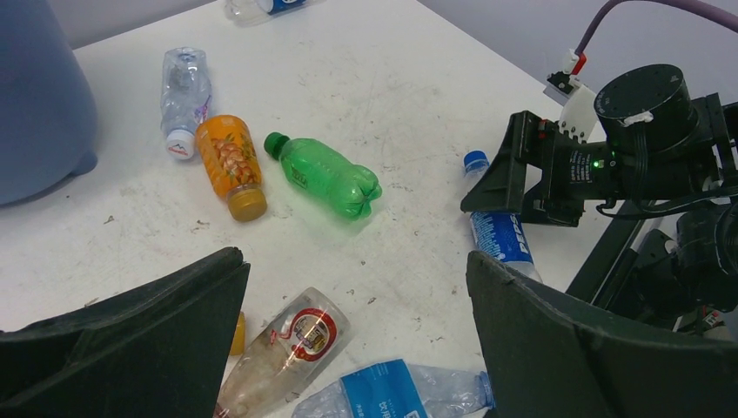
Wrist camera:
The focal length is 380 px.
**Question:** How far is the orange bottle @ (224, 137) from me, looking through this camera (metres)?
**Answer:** 0.409 metres

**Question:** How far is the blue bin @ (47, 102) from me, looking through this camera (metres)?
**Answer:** 0.344 metres

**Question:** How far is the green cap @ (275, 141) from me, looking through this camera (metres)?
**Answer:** 0.462 metres

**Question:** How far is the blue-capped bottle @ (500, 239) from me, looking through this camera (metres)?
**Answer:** 0.415 metres

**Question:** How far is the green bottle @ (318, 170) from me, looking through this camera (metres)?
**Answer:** 0.421 metres

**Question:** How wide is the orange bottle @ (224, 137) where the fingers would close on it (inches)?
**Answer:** 2.1 inches

